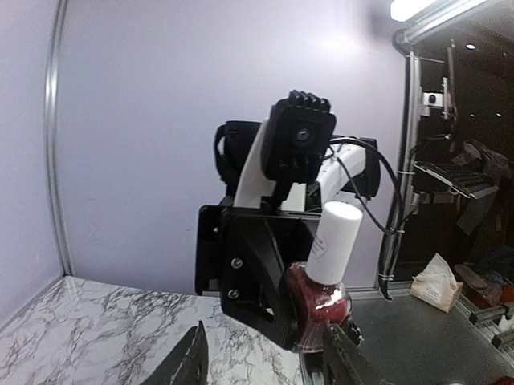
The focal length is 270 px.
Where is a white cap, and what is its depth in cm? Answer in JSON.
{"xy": [340, 222], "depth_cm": 9.4}
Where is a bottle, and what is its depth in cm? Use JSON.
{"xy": [322, 300], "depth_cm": 10.3}
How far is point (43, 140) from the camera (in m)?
0.614
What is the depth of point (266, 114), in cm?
64.0
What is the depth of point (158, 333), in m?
0.527
